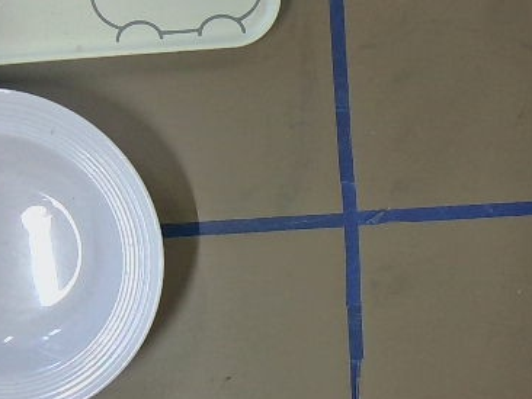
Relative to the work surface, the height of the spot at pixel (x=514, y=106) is 0.0 centimeters.
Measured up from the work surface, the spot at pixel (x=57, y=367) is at 1.9 centimeters.
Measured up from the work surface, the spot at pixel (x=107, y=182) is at 2.8 centimeters.
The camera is 47.4 centimeters above the work surface.
